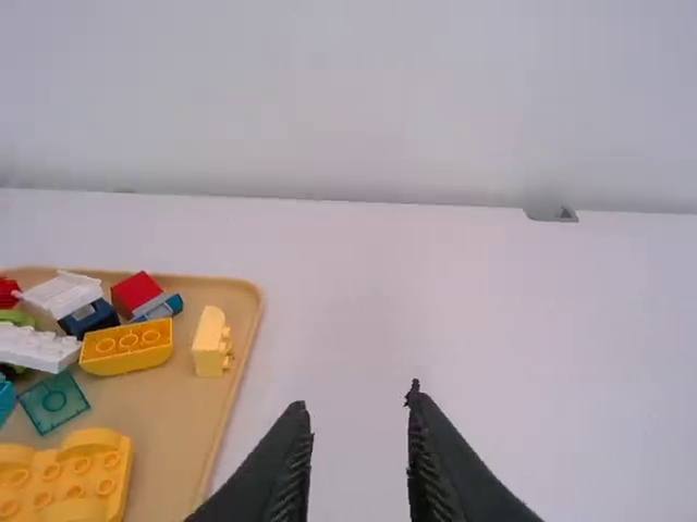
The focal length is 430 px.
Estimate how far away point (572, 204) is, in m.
0.59
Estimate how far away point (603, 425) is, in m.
0.31
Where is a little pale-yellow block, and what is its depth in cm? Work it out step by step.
Pixel: (208, 342)
Edges: (211, 306), (211, 376)
Span in pixels = 376 - 306 = 70 px
Actual span ≈ 5.6 cm
Depth = focal length · actual span / span in pixels = 430 · 5.6 / 70 = 34.4 cm
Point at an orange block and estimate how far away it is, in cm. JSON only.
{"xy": [130, 348], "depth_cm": 32.4}
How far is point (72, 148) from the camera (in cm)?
54.9
